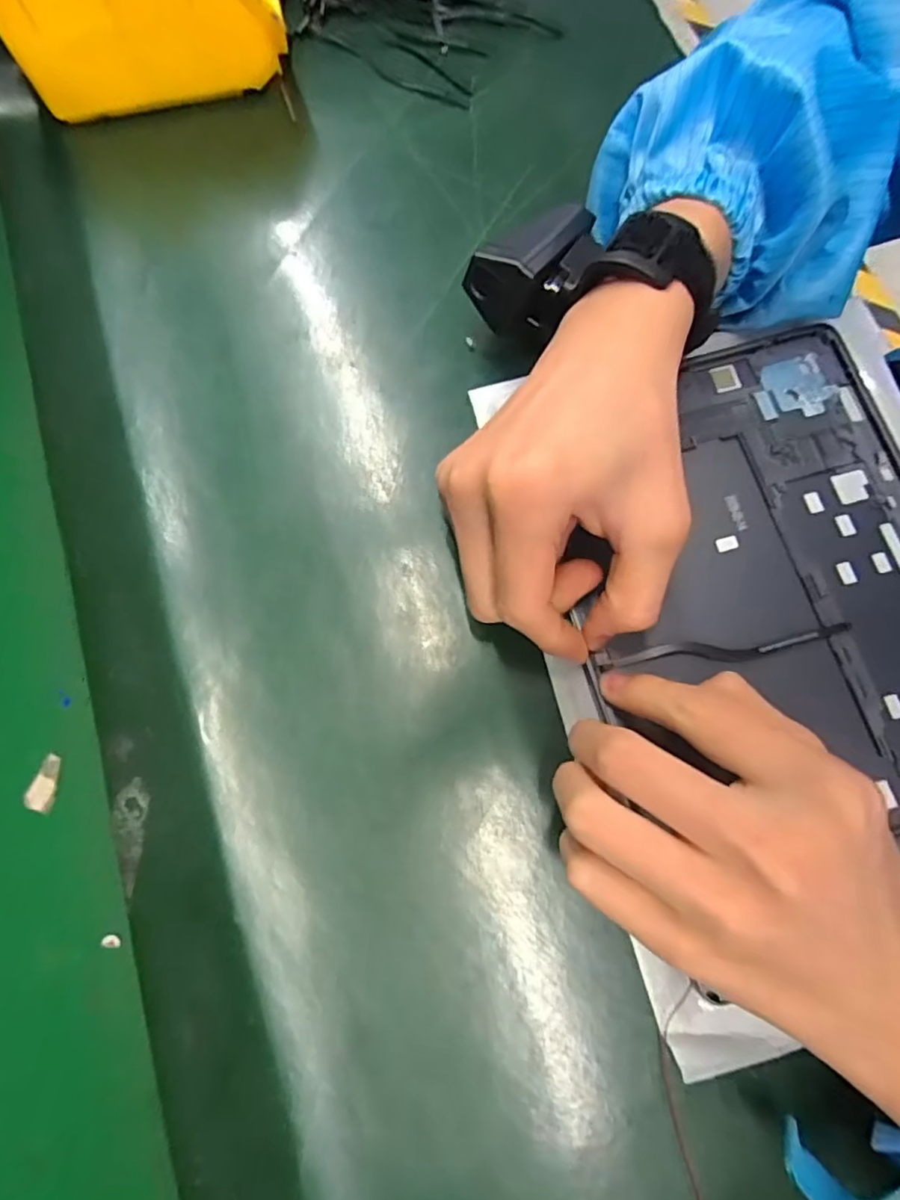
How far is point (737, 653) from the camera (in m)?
0.247
